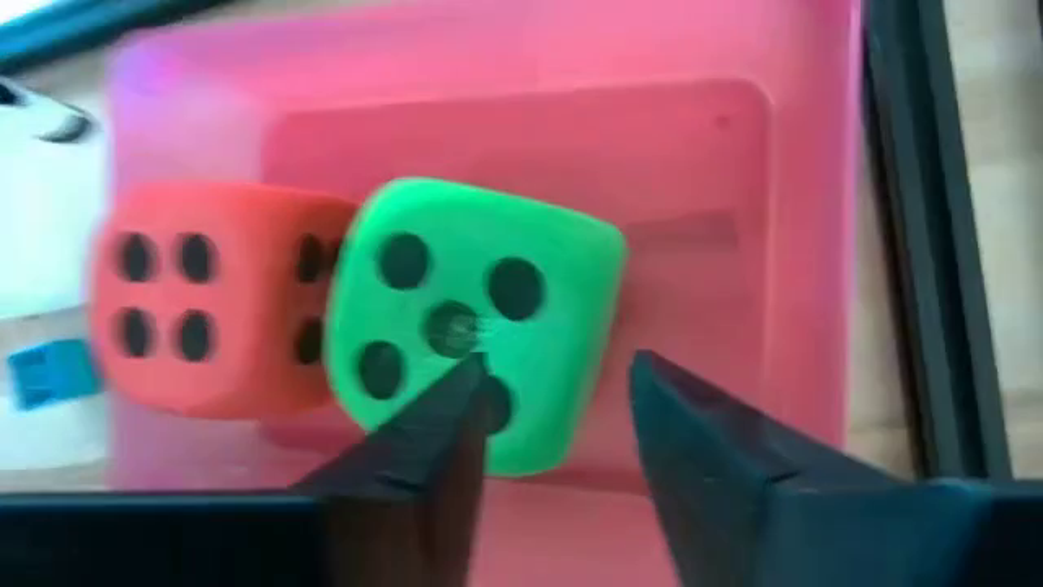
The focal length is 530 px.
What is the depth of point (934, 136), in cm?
17.5
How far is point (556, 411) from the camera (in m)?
0.15
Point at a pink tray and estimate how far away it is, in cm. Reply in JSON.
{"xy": [657, 113], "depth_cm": 20.6}
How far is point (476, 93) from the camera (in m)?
0.22
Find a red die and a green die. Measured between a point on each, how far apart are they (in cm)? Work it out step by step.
Red die: at (215, 251), depth ≈ 16.8 cm
Green die: at (479, 269), depth ≈ 14.8 cm
Gap across the image ≈ 8.6 cm
Depth gap = 16.8 − 14.8 = 2.0 cm
Distance = √(gap across the image² + depth gap²) = √(8.6² + 2.0²) = 8.8 cm
